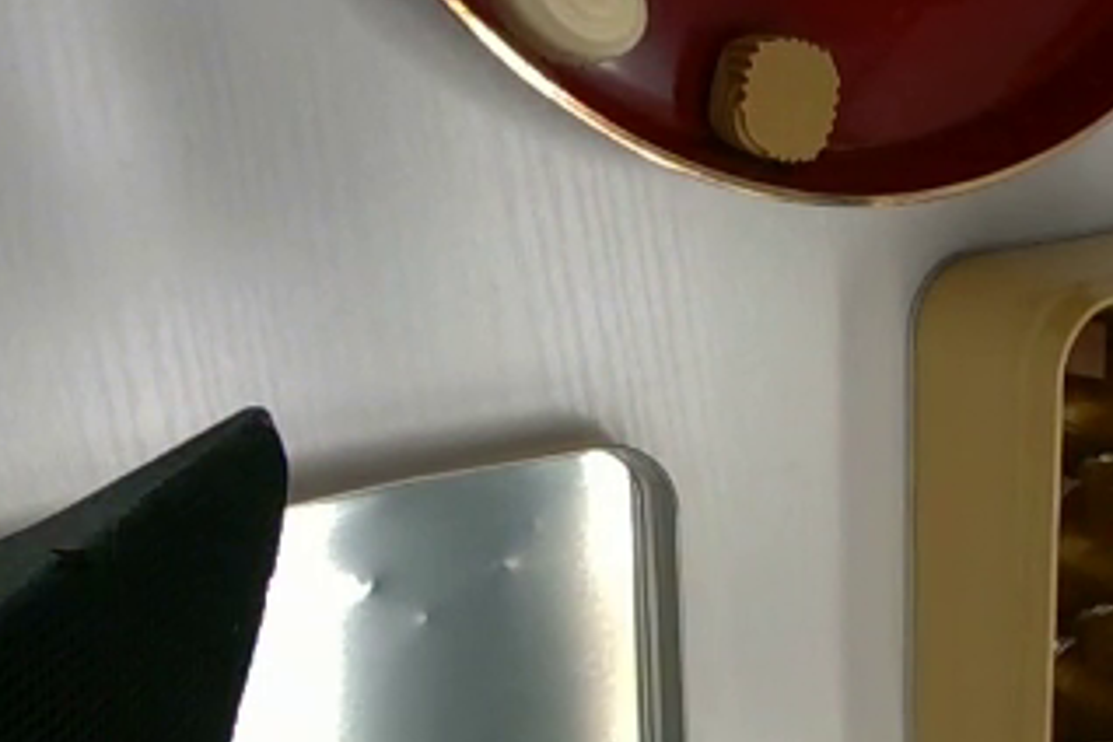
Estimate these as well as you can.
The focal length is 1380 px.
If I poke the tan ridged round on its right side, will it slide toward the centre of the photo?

Yes

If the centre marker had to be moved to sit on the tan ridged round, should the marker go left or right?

Right

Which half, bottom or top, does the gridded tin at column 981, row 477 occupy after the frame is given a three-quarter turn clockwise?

Top

